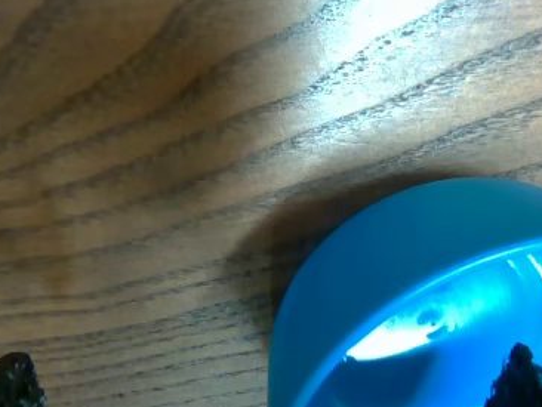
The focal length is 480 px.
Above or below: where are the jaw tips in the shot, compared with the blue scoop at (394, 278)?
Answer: Below.
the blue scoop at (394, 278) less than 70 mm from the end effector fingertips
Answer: Yes.
